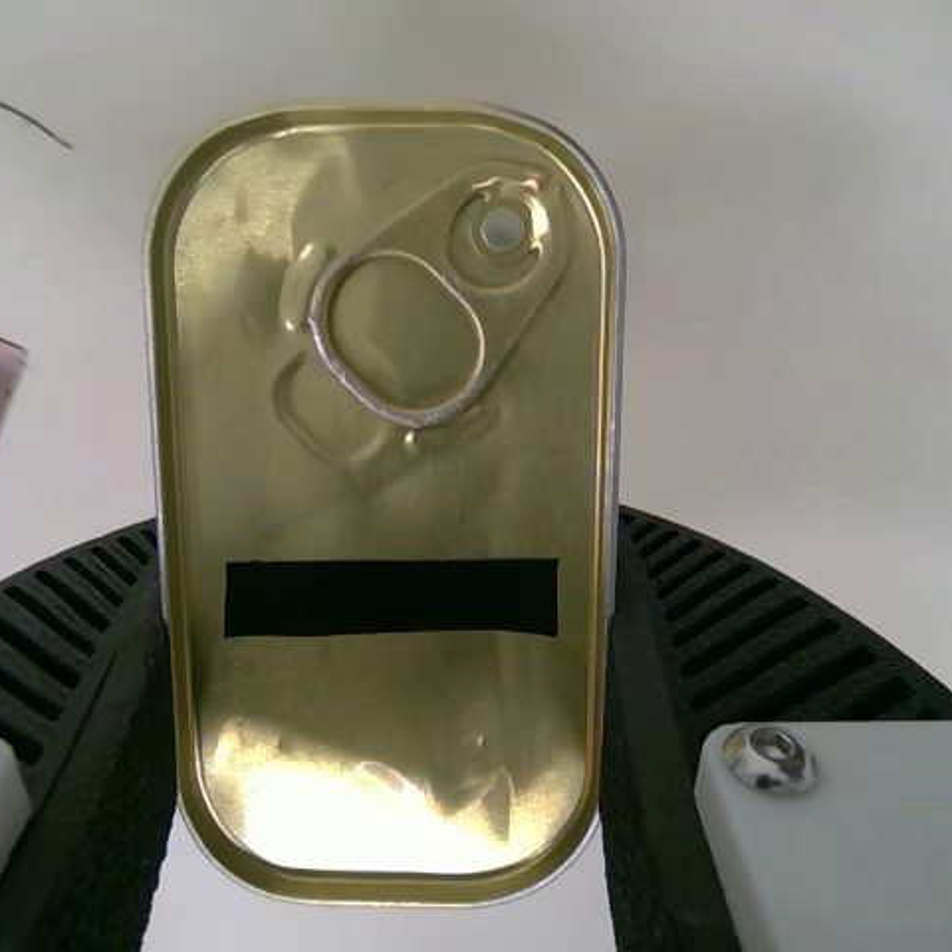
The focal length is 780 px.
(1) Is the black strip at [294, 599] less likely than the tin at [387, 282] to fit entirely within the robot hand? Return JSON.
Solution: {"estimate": "no"}
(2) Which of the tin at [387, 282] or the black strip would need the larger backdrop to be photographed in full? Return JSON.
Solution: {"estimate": "the tin"}
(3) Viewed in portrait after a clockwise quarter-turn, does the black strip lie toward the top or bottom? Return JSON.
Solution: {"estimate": "top"}
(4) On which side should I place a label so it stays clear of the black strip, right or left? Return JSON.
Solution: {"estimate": "right"}
